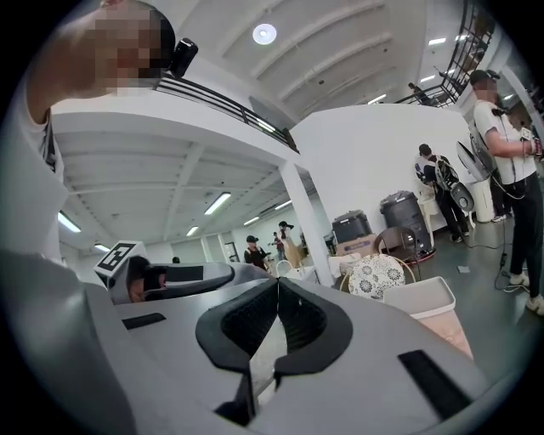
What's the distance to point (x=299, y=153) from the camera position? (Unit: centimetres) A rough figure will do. 309 centimetres.
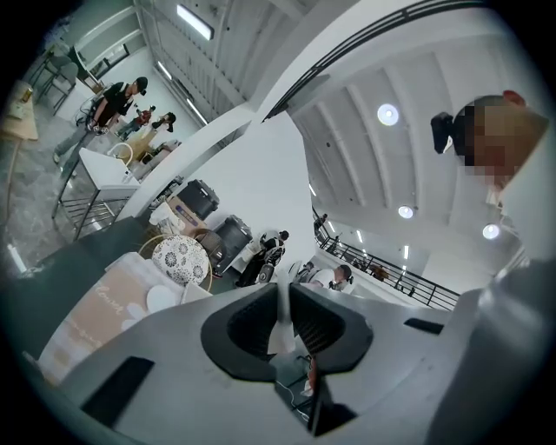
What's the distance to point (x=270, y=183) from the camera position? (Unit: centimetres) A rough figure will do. 300 centimetres.
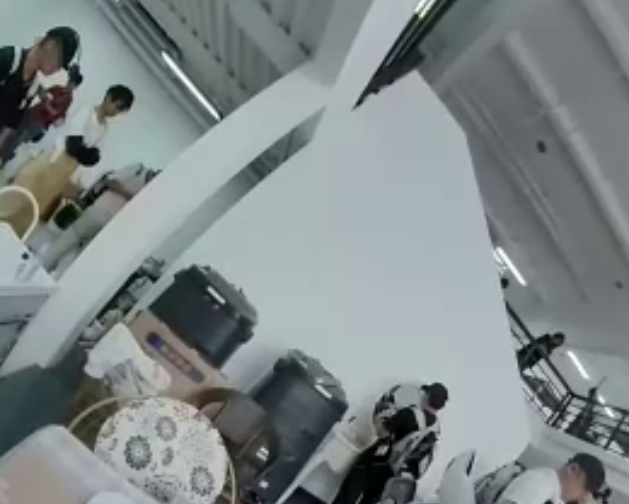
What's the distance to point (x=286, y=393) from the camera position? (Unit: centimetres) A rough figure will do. 231 centimetres.
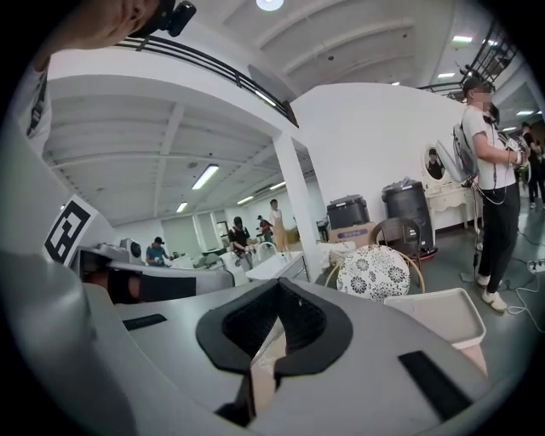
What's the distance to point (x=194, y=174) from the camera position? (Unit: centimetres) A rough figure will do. 274 centimetres.
